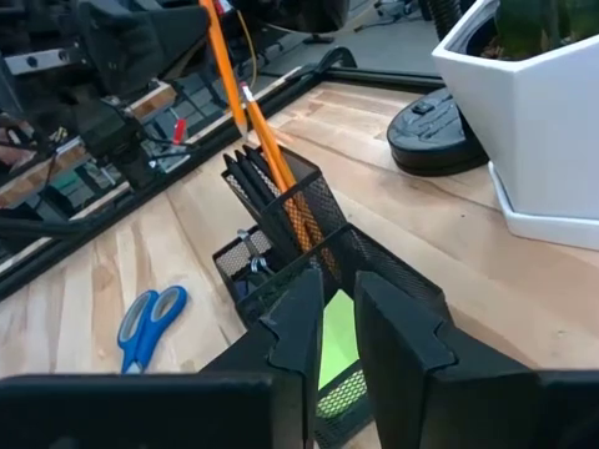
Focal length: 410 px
For the point at 23,352 versus the point at 583,351, the deeper object is the point at 23,352.
Out of the point at 589,222 and the point at 350,323, closest to the camera is the point at 589,222.
Looking at the point at 433,371 and the point at 21,156, what sits nearer the lens is the point at 433,371.
Taking depth into account, the point at 21,156 and the point at 433,371 are 78.6in apart.
Measured from the camera, the point at 124,34 is 10.2in away.
The distance separating the point at 589,222 and the point at 350,323 is roughly 6.6in.
